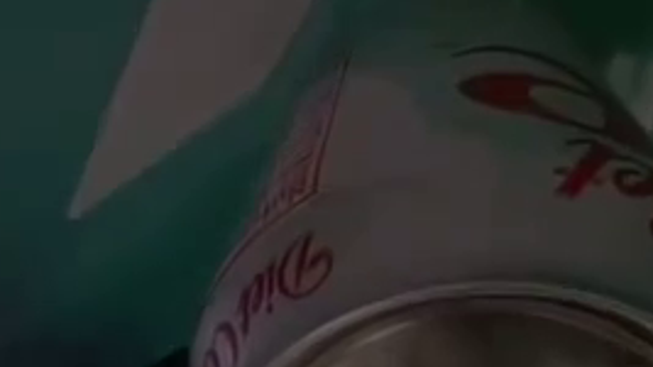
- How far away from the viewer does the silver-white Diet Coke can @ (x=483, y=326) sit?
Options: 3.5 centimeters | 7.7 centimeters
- 7.7 centimeters
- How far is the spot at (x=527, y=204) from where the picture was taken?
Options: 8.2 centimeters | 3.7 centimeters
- 8.2 centimeters
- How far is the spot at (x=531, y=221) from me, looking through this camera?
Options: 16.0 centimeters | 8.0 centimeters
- 8.0 centimeters
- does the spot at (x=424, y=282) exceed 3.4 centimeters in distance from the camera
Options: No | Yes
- Yes
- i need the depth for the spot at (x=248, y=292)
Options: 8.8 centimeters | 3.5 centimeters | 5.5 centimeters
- 8.8 centimeters
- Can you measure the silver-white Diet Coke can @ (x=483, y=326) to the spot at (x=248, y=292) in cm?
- 2.7 centimeters
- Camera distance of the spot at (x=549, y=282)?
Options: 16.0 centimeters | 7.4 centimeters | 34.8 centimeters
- 7.4 centimeters
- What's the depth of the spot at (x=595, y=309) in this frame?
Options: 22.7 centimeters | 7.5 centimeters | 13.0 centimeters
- 7.5 centimeters
